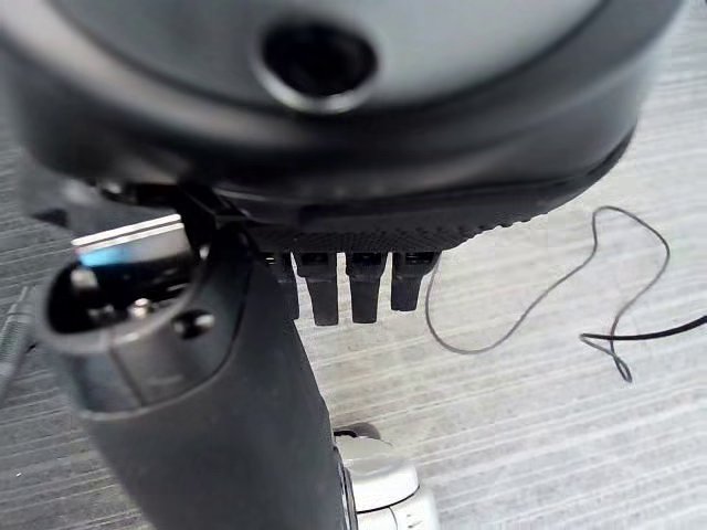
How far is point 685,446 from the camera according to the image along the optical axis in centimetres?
57.9

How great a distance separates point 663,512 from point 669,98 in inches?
32.79

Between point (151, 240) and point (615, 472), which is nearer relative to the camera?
point (151, 240)

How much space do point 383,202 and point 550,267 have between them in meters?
0.727

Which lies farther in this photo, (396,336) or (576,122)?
(396,336)

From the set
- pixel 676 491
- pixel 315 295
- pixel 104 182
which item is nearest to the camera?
pixel 104 182

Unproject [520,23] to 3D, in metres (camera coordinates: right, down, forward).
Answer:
(0.023, -0.035, 0.046)

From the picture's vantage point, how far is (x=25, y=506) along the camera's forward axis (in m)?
0.638

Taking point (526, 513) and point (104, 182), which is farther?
point (526, 513)

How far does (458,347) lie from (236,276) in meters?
0.642

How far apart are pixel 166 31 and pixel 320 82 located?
0.022m

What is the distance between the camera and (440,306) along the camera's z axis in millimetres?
667

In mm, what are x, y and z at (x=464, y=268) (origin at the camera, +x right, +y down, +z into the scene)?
(229, -15, 682)

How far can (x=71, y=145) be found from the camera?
0.048m

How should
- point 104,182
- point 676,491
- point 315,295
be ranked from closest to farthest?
point 104,182 < point 315,295 < point 676,491

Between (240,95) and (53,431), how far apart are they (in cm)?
88.6

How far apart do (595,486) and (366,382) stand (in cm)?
43.2

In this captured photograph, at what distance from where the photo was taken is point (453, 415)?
0.619 meters

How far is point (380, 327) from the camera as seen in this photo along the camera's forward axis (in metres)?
0.664

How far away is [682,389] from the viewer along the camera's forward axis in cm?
60.4

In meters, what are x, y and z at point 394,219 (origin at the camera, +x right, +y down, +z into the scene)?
(0.009, -0.012, 0.070)

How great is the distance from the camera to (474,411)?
2.027 feet

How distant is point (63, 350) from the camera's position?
4.5 centimetres
